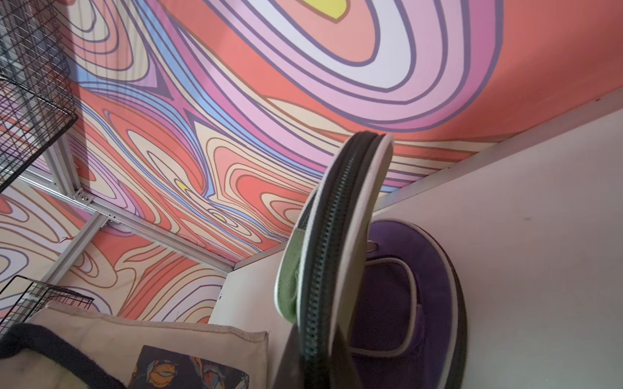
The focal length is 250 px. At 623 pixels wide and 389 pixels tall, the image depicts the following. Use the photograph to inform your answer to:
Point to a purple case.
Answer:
[411, 299]

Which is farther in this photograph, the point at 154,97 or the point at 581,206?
the point at 154,97

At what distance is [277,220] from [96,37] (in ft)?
1.198

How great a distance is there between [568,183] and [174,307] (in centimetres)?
84.9

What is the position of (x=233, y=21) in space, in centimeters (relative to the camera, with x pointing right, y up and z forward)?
(-7.5, 15.7, 24.1)

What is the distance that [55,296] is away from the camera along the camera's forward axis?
0.578 m

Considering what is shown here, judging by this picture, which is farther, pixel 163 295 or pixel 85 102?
pixel 163 295

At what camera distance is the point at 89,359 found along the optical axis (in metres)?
0.215

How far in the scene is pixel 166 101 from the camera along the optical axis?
1.146 ft

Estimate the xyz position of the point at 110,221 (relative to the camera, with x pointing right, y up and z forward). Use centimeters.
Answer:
(-56.0, -7.2, 69.4)

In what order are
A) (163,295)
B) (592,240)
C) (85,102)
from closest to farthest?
(592,240)
(85,102)
(163,295)

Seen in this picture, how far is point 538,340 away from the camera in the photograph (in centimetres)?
14.4

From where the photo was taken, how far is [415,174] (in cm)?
31.6

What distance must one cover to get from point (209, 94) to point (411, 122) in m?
0.247

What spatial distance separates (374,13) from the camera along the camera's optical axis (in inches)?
8.01

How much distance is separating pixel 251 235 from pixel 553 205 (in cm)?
55.2

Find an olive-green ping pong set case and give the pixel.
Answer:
[339,221]

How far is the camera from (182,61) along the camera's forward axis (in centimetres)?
29.3

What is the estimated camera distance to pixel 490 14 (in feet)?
0.600
